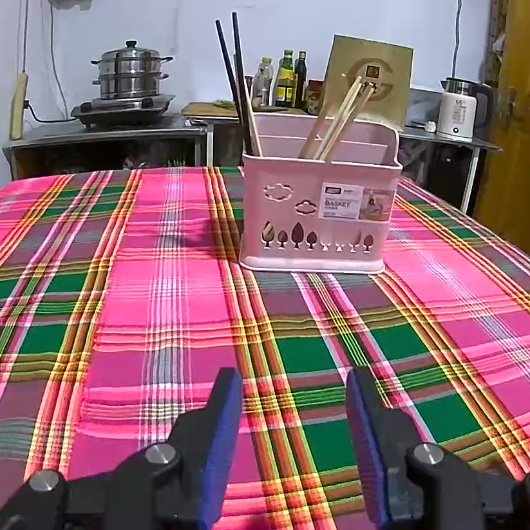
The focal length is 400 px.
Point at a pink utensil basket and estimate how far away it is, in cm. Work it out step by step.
Pixel: (313, 215)
Opposite edges: (244, 190), (394, 197)
Apparent span = sqrt((394 - 244)**2 + (197 - 190)**2) = 150 px
Physical span ~ 13.8 cm
Distance = focal length * physical span / apparent span = 400 * 13.8 / 150 = 36.8 cm
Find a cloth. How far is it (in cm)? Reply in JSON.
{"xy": [84, 311], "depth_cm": 29.2}
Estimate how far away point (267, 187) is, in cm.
34.3
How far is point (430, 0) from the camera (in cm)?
142.8
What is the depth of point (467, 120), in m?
1.287
